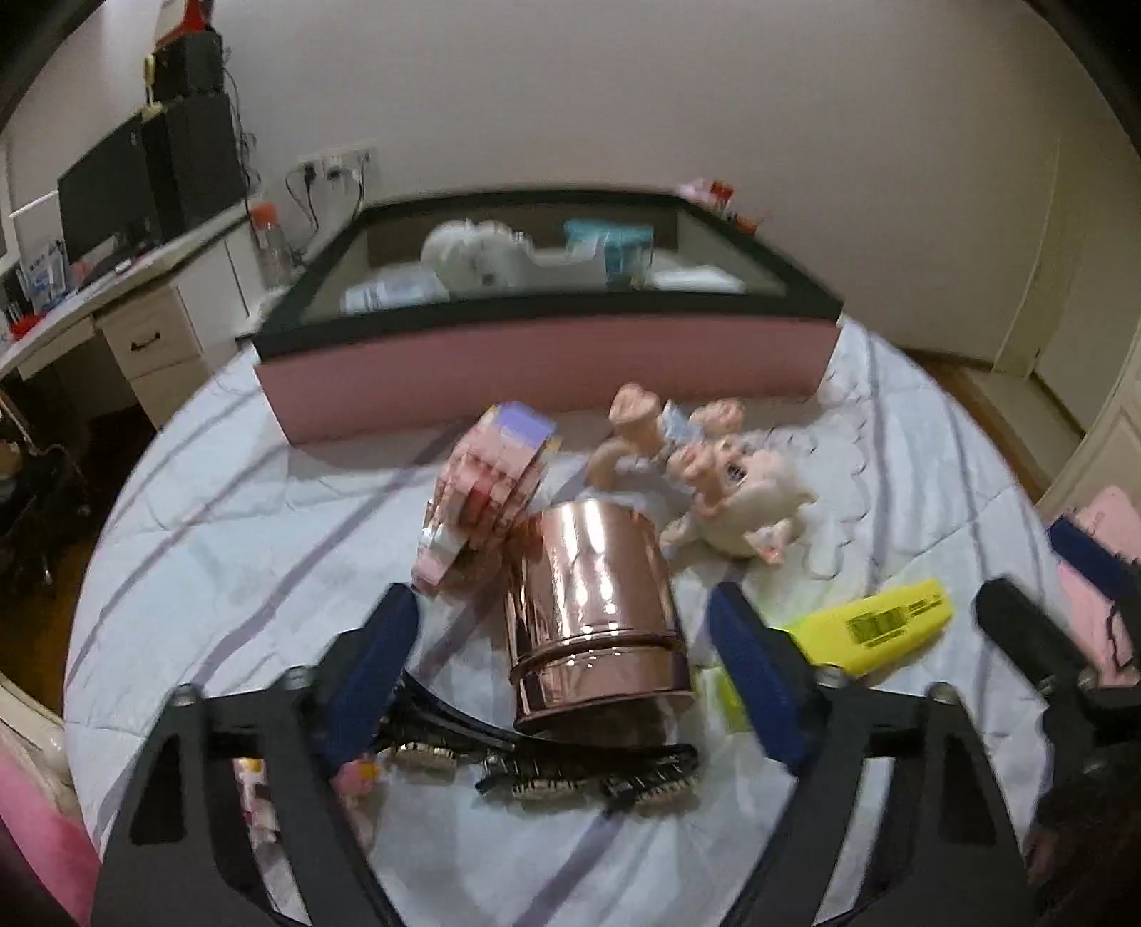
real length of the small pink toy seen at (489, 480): 61 mm.
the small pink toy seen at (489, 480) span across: 24 mm.
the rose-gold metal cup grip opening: 42 mm.
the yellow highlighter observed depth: 107 mm.
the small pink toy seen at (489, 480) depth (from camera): 111 mm.
